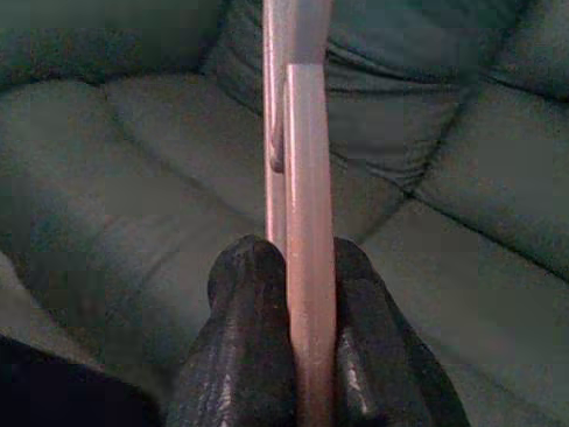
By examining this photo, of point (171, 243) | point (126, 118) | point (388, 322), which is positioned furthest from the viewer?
point (126, 118)

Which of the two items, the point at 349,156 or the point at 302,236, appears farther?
the point at 349,156

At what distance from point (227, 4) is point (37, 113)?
0.444 metres

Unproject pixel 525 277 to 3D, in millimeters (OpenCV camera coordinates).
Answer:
(335, 89, 675)

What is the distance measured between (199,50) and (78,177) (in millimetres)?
442

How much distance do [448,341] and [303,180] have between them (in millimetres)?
516

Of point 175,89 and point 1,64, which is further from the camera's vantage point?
point 175,89

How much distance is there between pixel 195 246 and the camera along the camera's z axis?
20.37 inches

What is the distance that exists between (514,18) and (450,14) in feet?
0.311

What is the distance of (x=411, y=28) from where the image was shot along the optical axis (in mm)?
755

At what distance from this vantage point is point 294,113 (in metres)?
0.075

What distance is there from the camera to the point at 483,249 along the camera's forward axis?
0.709m

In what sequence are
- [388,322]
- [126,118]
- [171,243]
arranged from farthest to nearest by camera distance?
1. [126,118]
2. [171,243]
3. [388,322]

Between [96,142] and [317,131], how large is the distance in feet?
1.996

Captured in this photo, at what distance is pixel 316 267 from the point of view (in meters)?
0.067

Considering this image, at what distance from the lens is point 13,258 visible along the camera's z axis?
0.634m

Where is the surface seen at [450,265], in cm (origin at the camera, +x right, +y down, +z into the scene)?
(22.3, 7.0, 64.8)

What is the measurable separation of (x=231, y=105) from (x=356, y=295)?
0.803 metres

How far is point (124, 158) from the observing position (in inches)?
24.18

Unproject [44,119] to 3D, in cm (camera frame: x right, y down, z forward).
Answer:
(-32.3, -12.7, 61.7)

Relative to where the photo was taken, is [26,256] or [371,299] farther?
[26,256]

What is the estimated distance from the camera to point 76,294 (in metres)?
0.555

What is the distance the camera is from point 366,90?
0.797m
